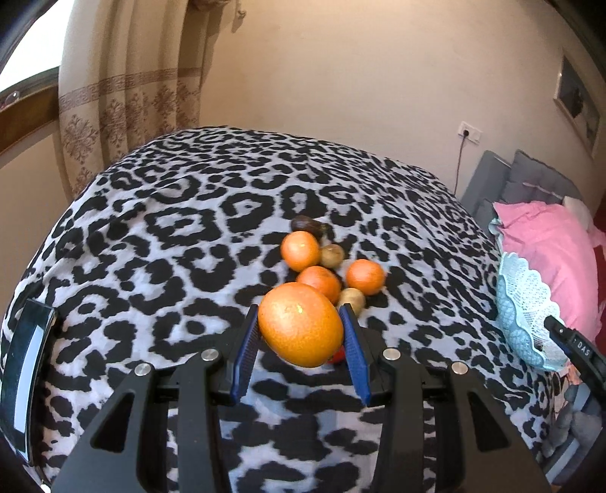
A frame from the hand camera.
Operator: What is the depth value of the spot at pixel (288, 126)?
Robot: 1.109 meters
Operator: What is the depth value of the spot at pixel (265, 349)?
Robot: 0.173 meters
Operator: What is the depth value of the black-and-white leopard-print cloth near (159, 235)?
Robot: 0.228 meters
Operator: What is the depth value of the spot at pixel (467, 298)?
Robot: 0.257 meters
